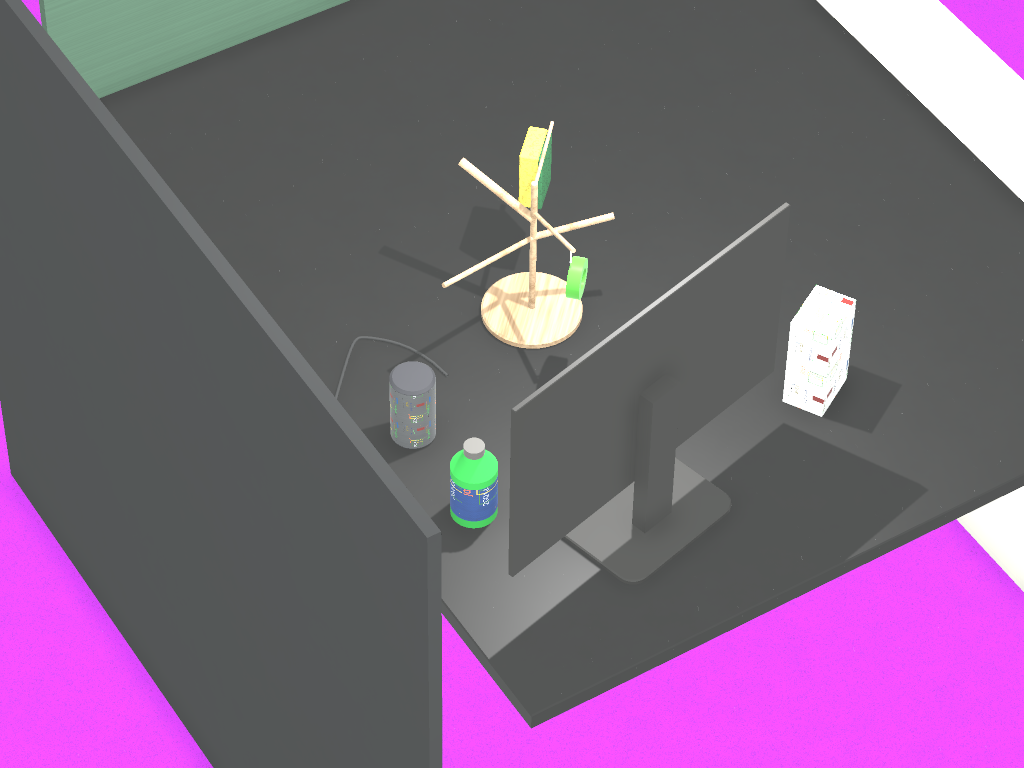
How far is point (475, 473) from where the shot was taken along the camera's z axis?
472.6 cm

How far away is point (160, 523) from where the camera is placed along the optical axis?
5.18m

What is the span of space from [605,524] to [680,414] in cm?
19.8

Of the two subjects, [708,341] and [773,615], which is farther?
[773,615]

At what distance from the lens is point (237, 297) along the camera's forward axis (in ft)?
14.54

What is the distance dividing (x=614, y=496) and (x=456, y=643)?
1.02 m

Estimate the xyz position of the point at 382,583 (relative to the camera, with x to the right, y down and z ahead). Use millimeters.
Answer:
(-166, 256, 4372)

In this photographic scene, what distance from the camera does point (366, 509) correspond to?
4.31 meters

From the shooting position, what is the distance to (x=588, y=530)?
4.79 m

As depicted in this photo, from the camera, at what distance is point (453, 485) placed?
15.600ft

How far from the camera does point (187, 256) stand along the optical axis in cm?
455.0

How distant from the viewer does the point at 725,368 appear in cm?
475.4

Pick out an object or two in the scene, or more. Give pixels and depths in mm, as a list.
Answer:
- monitor [641, 412]: 4617 mm
- sponge [532, 165]: 4938 mm

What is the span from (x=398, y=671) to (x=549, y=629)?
30.0 cm

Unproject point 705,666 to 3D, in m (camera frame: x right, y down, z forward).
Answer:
(0.320, 0.468, 5.632)

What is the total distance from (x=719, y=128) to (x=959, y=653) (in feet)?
3.25

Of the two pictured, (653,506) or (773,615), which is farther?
(773,615)

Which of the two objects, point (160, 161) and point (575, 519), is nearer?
point (575, 519)
